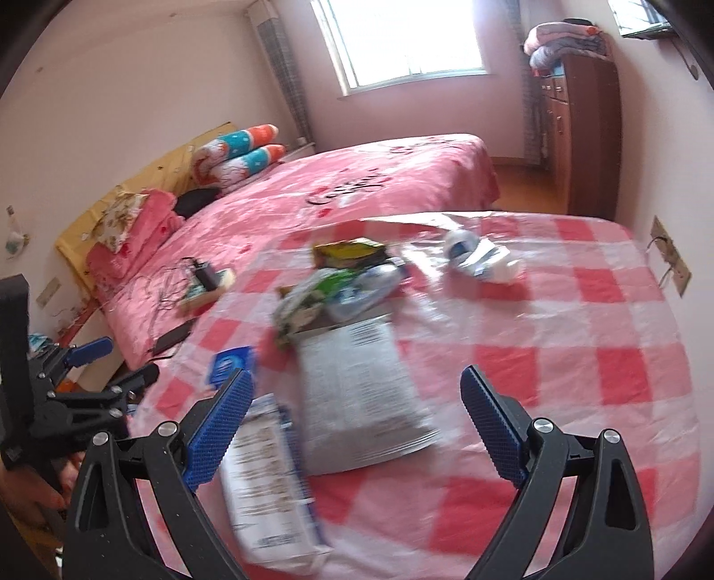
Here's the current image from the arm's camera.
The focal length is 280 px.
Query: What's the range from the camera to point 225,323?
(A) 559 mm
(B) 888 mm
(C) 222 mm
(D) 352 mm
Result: D
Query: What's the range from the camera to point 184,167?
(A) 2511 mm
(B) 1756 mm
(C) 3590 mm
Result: B
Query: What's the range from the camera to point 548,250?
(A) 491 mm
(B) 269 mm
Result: B
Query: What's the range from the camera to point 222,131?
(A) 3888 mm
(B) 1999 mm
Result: B
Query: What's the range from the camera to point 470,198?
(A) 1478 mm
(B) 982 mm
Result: B
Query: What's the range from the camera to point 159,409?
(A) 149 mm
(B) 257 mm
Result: B
